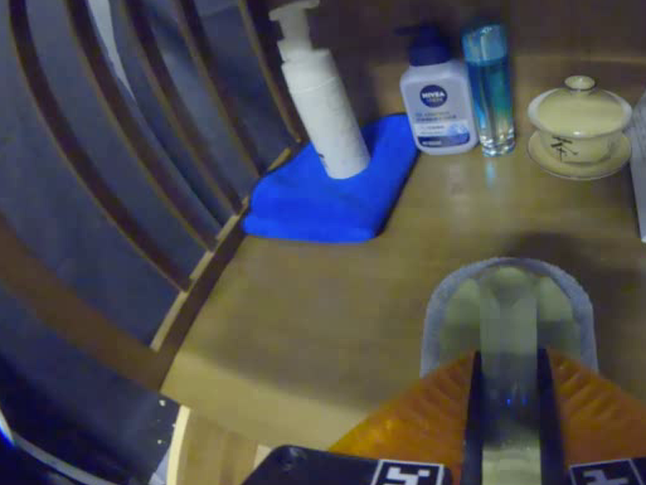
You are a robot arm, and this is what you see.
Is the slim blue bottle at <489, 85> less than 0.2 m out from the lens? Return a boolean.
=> False
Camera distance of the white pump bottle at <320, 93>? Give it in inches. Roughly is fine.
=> 12 in.
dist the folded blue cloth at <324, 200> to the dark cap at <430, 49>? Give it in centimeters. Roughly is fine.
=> 16 cm.
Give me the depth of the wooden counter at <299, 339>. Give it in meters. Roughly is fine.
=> 0.27 m.
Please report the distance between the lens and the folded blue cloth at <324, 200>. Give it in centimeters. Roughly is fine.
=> 33 cm.
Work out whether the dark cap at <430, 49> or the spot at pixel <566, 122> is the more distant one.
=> The dark cap at <430, 49>.
